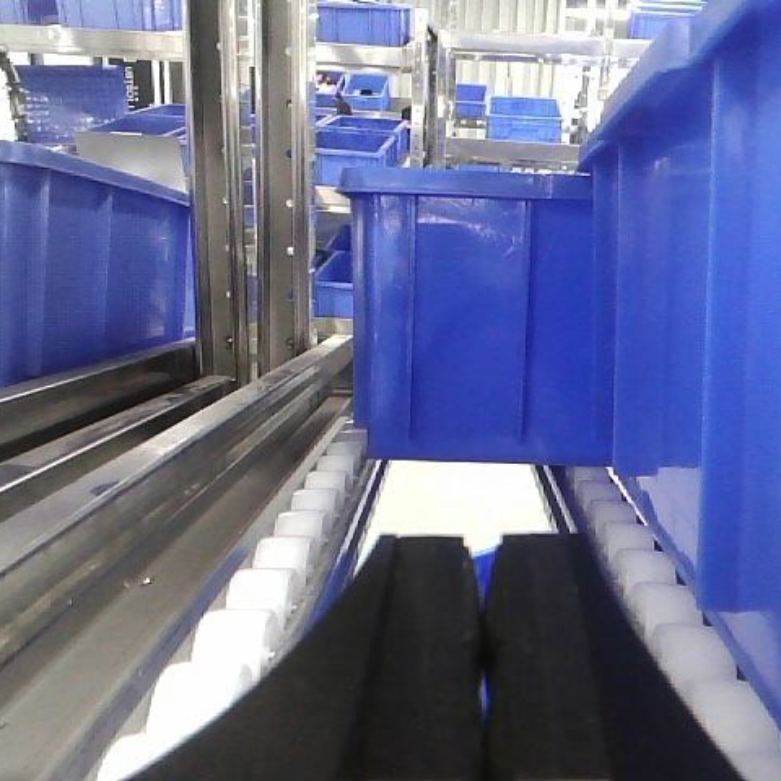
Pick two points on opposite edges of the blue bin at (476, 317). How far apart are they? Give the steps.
Actual size ~ 17.4 cm
Opposite edges: (476, 173), (476, 459)
Size in the image = 459 - 173 = 286 px
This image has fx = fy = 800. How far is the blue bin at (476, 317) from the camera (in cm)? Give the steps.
Depth = focal length * actual size / size in the image = 800 * 17.4 / 286 = 48.7 cm
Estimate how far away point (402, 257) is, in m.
0.482
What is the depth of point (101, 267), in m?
0.723
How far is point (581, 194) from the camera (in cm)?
45.6
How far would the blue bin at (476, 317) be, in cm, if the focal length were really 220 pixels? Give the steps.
Depth = focal length * actual size / size in the image = 220 * 17.4 / 286 = 13.4 cm
